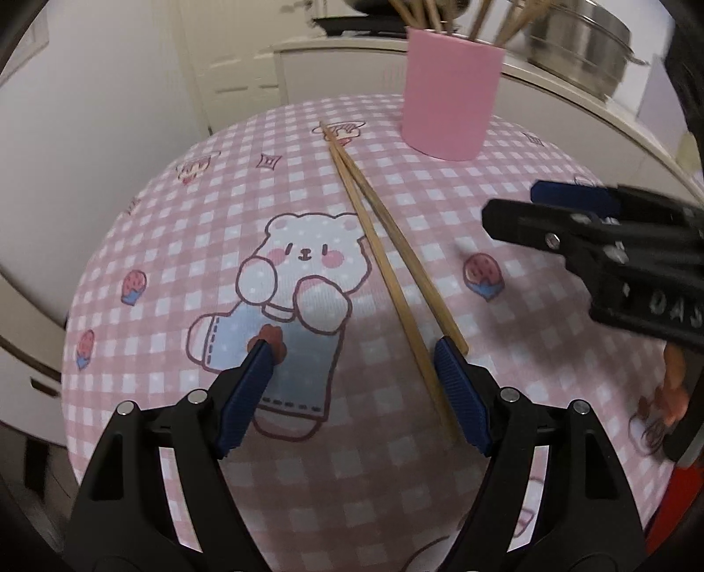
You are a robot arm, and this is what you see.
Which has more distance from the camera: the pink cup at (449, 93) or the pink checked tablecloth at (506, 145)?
pink checked tablecloth
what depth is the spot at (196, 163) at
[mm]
231
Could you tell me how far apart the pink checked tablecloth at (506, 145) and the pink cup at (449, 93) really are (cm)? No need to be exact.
12
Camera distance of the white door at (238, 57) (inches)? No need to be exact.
34
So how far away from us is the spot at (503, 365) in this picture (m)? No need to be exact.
0.11
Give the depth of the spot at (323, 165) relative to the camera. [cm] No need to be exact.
21
